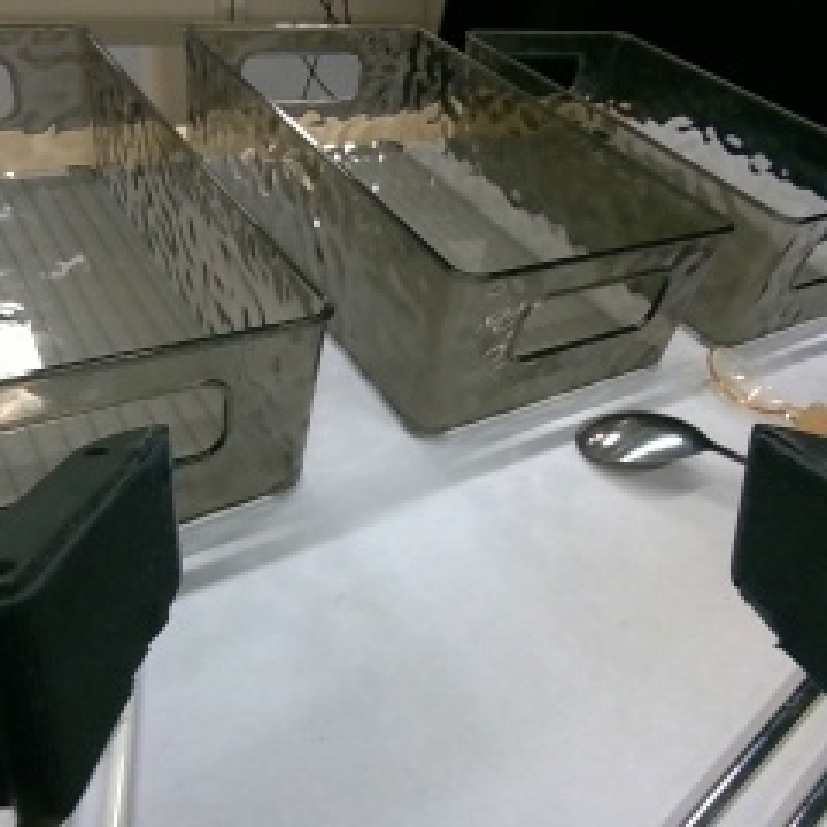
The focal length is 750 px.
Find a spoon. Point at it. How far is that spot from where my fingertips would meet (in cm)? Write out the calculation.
Where the fingertips would meet: at (463, 463), depth ~ 11.4 cm
Spoon: at (628, 439), depth ~ 31.2 cm
Forward = object depth - fingertip depth = 31.2 - 11.4 = 19.8 cm
Right of the fingertips ~ 8.6 cm
Down from the fingertips ~ 0.3 cm
Distance = sqrt(forward**2 + right**2 + down**2) = sqrt(19.8**2 + 8.6**2 + 0.3**2) = 21.6 cm
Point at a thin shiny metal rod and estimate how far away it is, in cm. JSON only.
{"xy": [732, 783], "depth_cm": 21.3}
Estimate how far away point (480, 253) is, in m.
0.417
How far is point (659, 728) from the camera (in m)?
0.223
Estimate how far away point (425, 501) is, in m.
0.275
